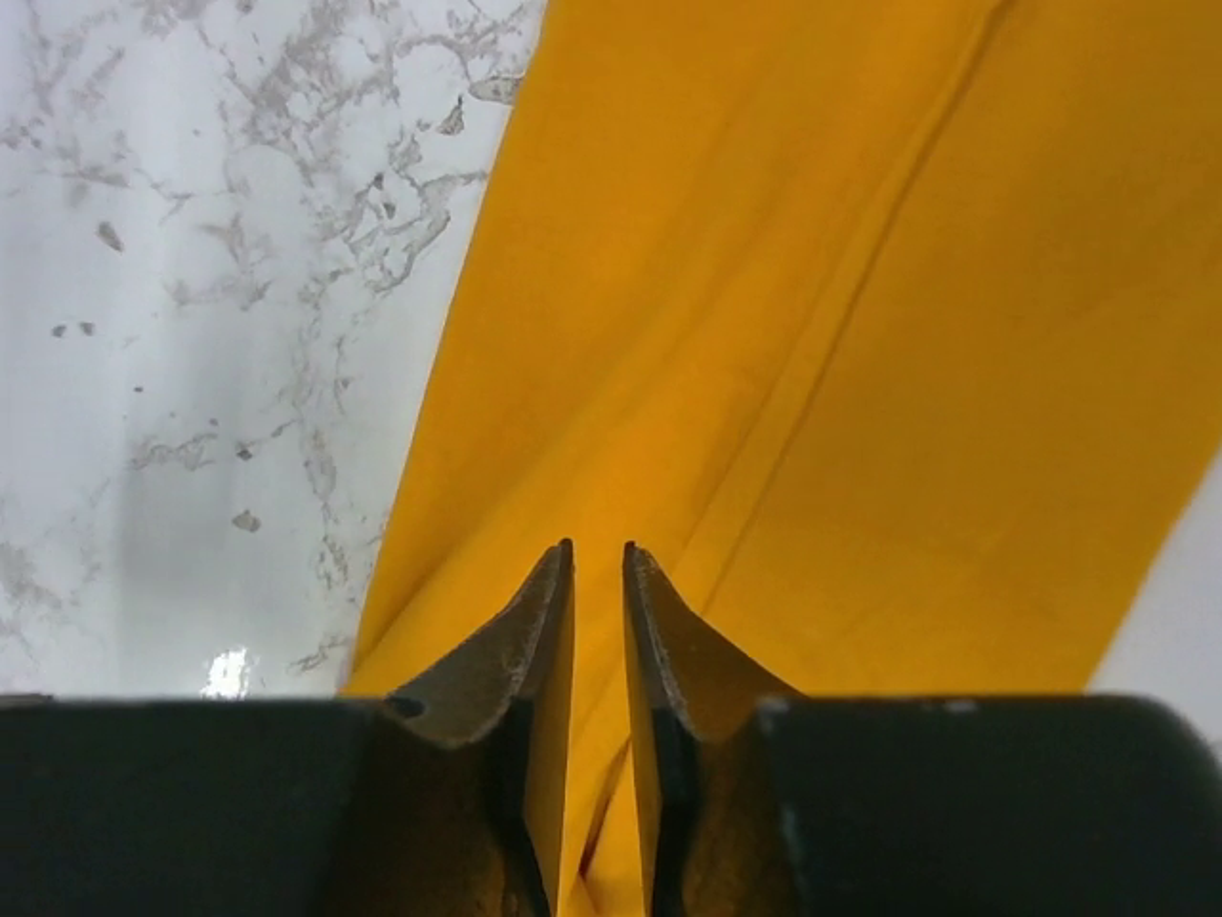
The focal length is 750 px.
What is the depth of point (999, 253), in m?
0.18
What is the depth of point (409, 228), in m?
0.22
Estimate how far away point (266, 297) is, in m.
0.24
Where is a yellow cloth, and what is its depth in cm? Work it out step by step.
Location: (837, 310)
Edges: (411, 457), (1207, 457)
Apparent size = 1207 - 411 = 796 px
Real size ≈ 21.5 cm
Distance from the camera = focal length × real size / apparent size = 750 × 21.5 / 796 = 20.3 cm
